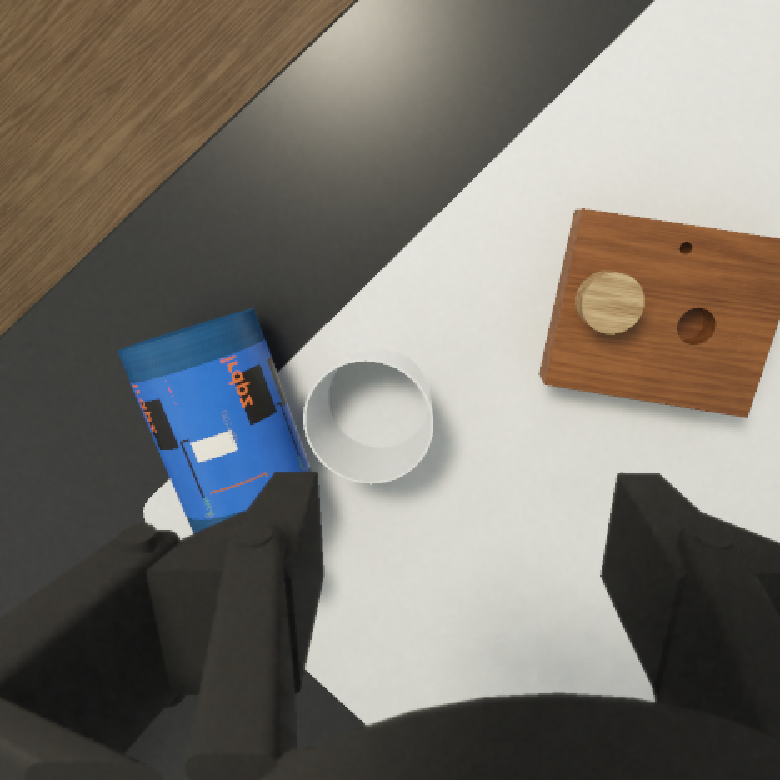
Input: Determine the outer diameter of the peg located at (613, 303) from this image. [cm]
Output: 2.6
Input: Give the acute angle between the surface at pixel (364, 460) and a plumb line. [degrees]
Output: 4
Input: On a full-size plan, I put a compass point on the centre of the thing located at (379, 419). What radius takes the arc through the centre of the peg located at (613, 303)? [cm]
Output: 12.0
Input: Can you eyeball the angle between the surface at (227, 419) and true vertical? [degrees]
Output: 60
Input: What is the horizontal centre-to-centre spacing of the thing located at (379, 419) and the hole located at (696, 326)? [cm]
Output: 15.5
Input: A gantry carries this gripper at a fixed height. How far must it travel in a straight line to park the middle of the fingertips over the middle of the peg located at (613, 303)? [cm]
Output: 6.8
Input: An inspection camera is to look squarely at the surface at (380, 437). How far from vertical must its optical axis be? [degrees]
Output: 1
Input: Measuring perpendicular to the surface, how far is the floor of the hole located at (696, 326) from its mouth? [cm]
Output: 1.3
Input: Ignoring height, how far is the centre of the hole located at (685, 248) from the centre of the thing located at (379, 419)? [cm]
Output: 16.0
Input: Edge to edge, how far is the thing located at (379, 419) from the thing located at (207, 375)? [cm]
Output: 0.9
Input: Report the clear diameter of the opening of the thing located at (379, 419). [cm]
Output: 5.9
